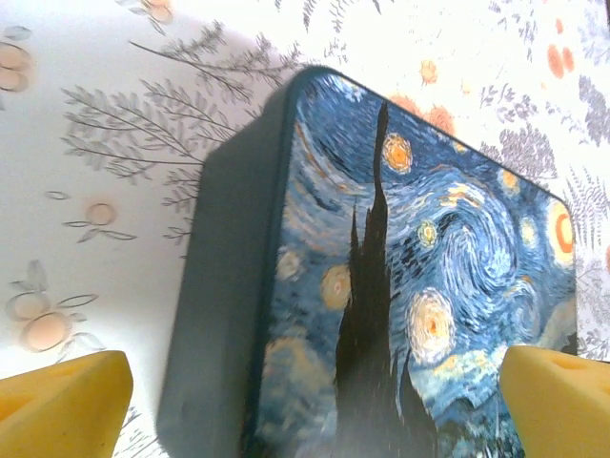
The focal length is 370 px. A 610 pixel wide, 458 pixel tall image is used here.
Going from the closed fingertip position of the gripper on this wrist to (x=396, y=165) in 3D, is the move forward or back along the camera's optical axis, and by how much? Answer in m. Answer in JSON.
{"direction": "forward", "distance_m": 0.020}

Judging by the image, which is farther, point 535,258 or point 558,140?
point 558,140

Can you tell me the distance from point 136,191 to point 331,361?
98mm

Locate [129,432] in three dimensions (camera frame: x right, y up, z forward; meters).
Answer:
(-0.064, -0.072, 0.131)

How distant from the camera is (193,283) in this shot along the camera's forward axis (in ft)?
0.432

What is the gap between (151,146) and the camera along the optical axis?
0.146m

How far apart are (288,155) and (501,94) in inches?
11.84

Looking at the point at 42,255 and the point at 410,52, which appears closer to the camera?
the point at 42,255

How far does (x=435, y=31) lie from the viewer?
0.886 feet

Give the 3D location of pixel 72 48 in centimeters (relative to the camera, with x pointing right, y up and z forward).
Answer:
(-8.6, 6.6, 13.3)

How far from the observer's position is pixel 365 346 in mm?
99

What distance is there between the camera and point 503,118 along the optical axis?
0.315m

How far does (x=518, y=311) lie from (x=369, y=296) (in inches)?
3.23

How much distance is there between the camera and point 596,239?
0.406 metres

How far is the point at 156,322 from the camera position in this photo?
0.140m

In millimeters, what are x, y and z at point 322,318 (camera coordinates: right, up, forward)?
(4, -22, 92)

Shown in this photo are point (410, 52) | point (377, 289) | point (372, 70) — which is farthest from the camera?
point (410, 52)

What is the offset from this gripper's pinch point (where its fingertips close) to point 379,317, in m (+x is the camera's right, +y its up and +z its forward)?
(0.018, 0.010, 0.010)

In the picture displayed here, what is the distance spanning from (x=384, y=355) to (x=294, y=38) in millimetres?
165

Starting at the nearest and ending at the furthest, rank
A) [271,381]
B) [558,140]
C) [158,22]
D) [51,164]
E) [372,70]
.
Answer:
1. [271,381]
2. [51,164]
3. [158,22]
4. [372,70]
5. [558,140]

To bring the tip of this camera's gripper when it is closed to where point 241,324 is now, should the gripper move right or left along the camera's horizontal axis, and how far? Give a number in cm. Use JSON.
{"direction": "left", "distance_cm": 1.8}

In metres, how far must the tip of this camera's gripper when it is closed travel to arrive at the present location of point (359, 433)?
0.022

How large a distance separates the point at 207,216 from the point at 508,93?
0.309 metres

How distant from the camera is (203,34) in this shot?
0.537ft

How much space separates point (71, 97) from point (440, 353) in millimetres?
154

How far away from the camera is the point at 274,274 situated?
0.086 metres

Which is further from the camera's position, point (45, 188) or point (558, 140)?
point (558, 140)
